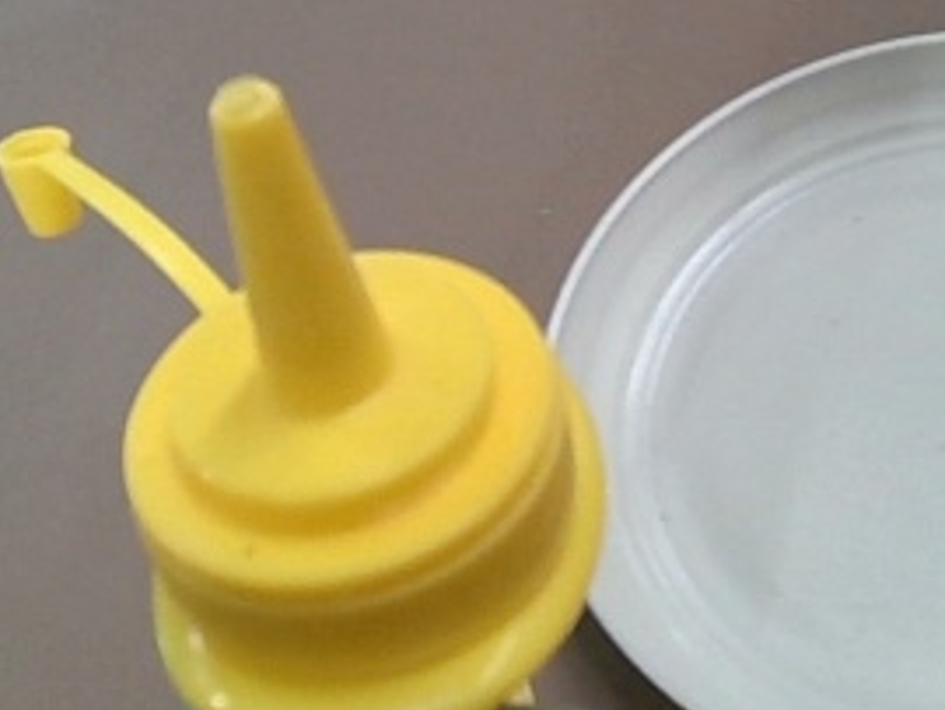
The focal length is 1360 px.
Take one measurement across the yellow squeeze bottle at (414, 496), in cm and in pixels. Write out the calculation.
Actual span ≈ 4.1 cm
Opposite edges: (156, 583), (594, 436)
Span in pixels = √((594 - 156)² + (583 - 436)²) = 462 px
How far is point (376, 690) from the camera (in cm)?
11.2
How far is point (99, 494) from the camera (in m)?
0.40
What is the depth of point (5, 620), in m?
0.38
